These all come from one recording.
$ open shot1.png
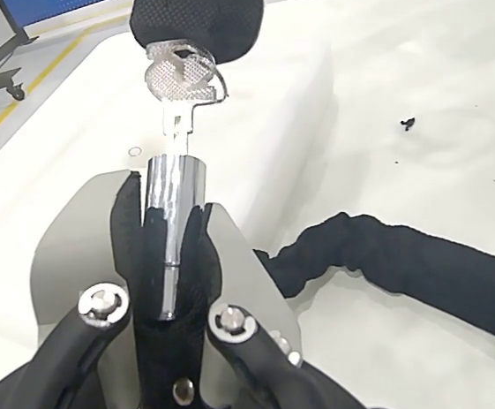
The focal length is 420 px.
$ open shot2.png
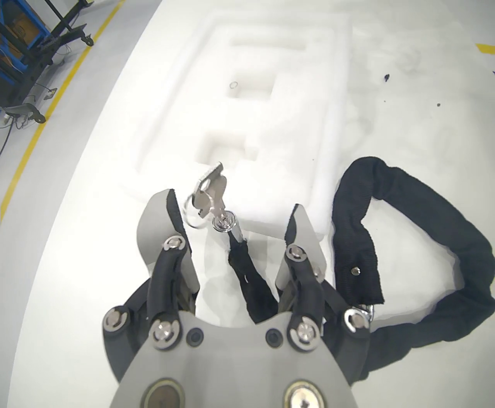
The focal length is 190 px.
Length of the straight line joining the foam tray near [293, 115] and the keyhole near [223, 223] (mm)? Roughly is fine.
138 mm

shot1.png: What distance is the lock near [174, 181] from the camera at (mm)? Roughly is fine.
123 mm

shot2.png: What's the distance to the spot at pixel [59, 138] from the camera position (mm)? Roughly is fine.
1254 mm

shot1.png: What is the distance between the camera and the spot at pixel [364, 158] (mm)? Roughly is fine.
322 mm

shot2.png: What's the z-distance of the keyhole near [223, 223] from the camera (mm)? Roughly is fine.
126 mm

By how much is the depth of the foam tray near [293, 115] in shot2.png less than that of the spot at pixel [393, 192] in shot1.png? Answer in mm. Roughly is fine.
105 mm

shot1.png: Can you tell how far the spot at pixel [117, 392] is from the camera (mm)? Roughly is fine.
87 mm

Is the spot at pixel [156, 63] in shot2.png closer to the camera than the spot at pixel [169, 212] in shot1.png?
no

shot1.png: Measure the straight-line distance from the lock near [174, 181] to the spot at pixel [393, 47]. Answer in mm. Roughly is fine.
382 mm

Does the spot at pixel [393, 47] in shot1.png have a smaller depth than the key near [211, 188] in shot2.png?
no

